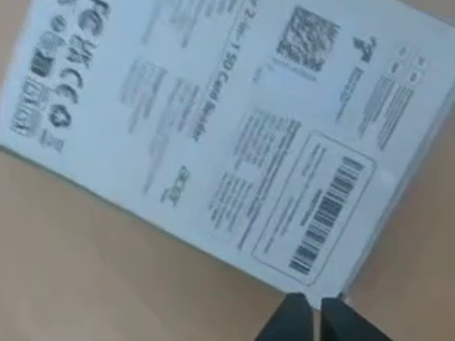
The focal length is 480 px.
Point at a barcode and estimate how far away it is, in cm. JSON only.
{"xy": [334, 200], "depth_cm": 13.6}
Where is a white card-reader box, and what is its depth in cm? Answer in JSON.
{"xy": [232, 95], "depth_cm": 13.5}
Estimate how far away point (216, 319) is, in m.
0.165
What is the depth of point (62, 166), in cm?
15.0
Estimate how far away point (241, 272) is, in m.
0.160
